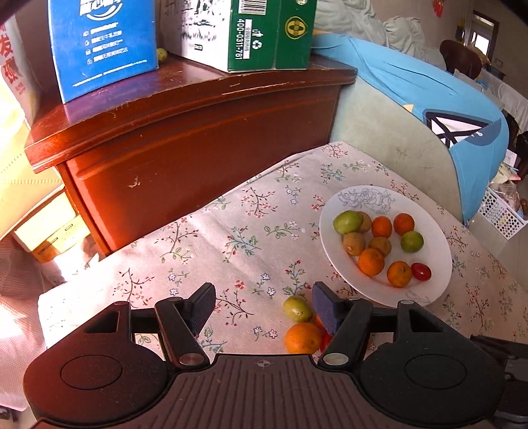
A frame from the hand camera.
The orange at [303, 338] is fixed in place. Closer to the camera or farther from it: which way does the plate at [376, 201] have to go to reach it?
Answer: closer
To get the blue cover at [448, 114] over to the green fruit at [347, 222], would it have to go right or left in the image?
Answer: left
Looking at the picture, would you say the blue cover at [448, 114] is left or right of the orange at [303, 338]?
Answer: right
